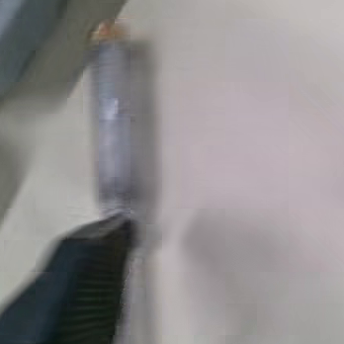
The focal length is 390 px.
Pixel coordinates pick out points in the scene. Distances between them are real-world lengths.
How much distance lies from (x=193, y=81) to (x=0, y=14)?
6.0 cm

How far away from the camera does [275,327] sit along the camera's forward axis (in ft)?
0.361

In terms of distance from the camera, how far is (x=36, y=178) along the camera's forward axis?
0.133 m

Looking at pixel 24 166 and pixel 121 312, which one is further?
pixel 24 166

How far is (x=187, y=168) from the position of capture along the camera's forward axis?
12.4 cm

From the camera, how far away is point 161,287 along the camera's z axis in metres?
0.120

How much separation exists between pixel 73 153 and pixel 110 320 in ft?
0.207

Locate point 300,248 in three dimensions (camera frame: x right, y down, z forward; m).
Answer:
(0.038, 0.023, 0.111)

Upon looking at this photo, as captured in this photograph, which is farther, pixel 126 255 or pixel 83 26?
pixel 83 26

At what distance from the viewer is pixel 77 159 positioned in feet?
0.429

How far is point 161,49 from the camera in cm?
13.1

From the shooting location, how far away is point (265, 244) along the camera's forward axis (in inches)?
4.52

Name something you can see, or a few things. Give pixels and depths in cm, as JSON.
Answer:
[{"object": "screwdriver", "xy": [112, 104], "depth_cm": 13.1}]

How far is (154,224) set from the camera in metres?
0.124

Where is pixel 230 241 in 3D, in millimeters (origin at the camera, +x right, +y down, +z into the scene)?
(18, 21, 118)

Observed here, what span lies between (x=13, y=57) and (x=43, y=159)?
0.105 feet

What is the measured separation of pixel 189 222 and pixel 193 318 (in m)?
0.030
